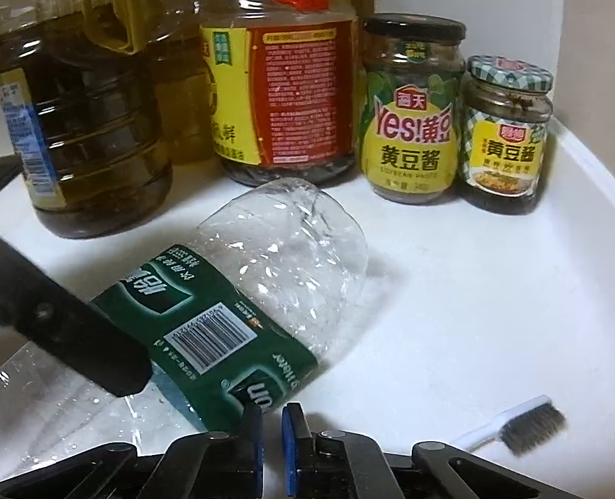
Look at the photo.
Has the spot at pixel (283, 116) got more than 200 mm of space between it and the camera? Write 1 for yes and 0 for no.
1
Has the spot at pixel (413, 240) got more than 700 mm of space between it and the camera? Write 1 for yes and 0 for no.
0
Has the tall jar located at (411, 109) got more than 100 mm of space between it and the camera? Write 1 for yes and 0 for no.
1
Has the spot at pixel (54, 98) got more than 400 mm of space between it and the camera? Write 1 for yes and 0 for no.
0
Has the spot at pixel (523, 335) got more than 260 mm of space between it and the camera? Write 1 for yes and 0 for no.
0
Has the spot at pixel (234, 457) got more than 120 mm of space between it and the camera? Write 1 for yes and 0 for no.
0
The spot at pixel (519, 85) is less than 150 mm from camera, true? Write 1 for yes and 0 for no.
0
